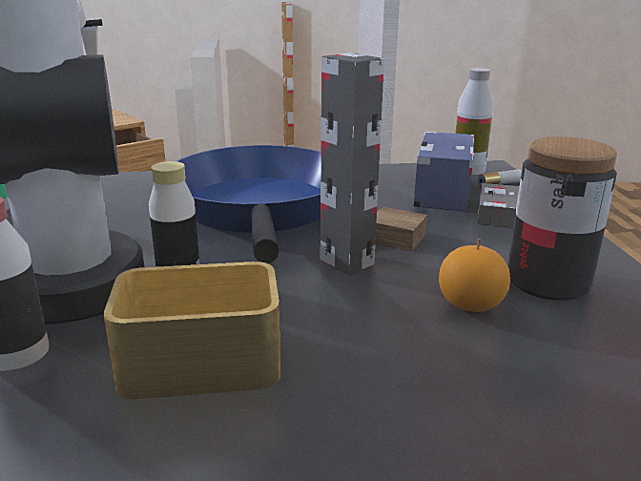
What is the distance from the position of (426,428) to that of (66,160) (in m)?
0.351

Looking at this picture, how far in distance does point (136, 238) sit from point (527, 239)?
0.424 meters

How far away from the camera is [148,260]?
64.8 centimetres

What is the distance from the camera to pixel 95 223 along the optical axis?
548 mm

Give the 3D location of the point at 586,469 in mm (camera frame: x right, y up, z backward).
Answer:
(167, -144, -385)

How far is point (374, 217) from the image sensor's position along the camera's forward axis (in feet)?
2.016

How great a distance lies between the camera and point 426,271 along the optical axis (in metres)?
0.629

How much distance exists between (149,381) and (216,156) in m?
0.486

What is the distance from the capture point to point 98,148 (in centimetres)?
50.0

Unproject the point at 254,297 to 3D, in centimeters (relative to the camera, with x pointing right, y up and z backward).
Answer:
(-5.5, -4.7, -50.9)

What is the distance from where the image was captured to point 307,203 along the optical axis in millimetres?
704

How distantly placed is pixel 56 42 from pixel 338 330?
33.2 centimetres

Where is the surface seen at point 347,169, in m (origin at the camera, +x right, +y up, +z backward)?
(0.026, 0.067, -0.576)

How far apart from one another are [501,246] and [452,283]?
0.580ft

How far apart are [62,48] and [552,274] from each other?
469mm

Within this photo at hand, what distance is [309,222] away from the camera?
742 millimetres

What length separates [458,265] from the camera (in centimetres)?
53.3

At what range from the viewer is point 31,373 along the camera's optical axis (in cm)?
46.9
